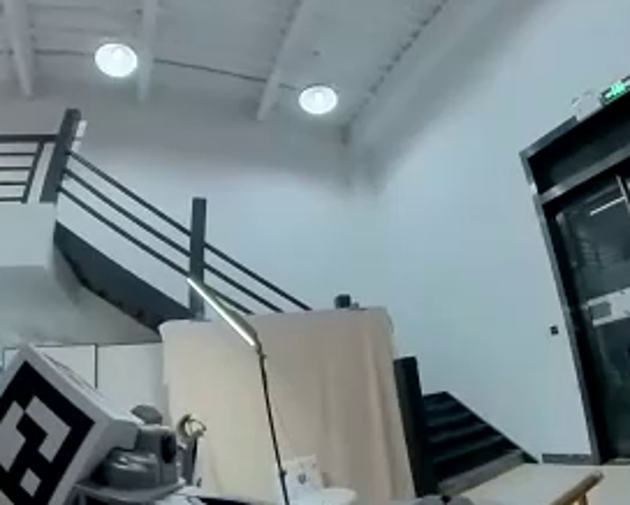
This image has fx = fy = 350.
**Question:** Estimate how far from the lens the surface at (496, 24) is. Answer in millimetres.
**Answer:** Approx. 3660 mm.

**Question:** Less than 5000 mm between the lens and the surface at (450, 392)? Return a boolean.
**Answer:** True

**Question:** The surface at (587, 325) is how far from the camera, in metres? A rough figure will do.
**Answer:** Approx. 2.44 m.

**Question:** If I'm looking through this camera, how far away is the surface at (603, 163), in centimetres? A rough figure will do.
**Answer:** Approx. 235 cm.

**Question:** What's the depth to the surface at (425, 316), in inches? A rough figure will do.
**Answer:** Approx. 170 in.

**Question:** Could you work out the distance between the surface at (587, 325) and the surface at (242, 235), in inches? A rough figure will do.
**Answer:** Approx. 166 in.

